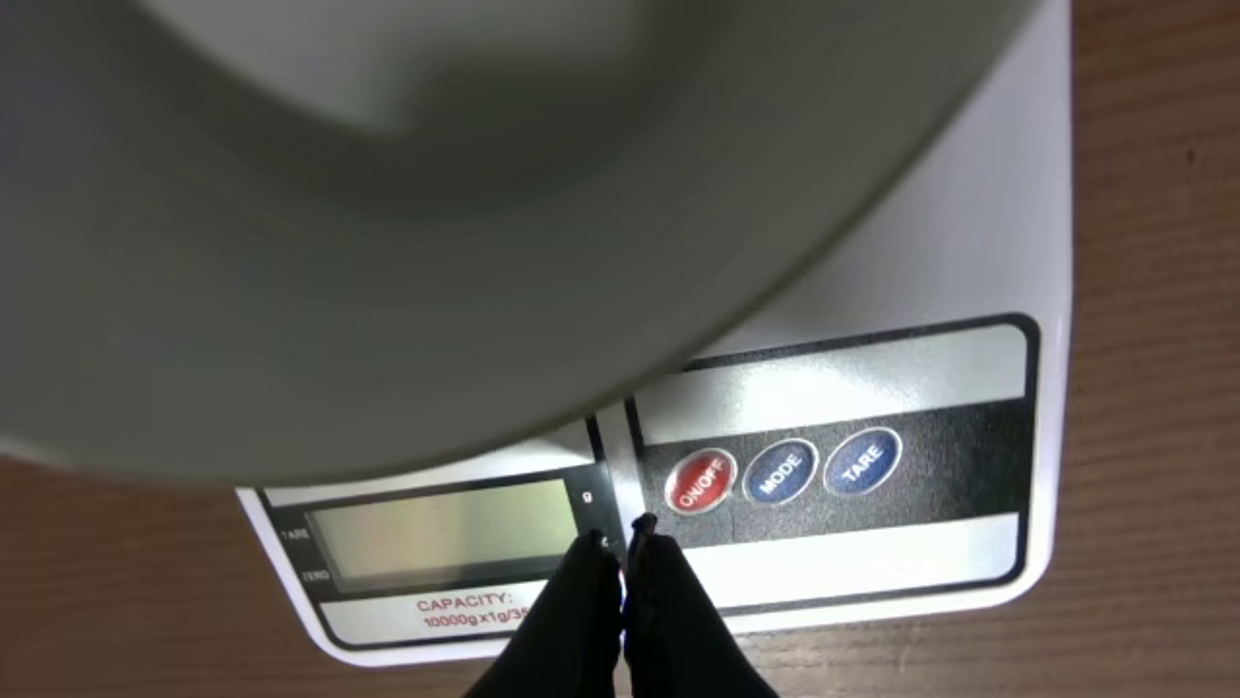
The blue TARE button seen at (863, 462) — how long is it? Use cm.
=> Somewhere around 1.5 centimetres.
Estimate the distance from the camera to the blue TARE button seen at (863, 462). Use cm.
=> It's about 11.1 centimetres away.
